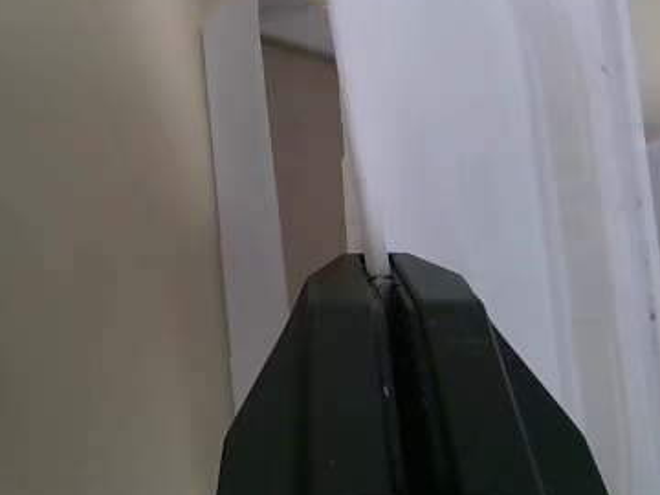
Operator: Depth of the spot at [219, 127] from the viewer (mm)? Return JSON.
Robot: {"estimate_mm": 182}
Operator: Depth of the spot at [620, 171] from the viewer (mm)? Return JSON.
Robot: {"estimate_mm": 176}
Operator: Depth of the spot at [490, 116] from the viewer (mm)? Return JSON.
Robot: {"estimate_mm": 156}
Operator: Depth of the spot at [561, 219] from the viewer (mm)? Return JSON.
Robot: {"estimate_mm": 164}
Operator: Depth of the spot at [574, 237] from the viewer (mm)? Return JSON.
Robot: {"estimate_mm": 165}
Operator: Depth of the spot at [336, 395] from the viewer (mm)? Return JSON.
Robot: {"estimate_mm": 66}
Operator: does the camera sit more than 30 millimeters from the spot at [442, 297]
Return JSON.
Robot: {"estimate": true}
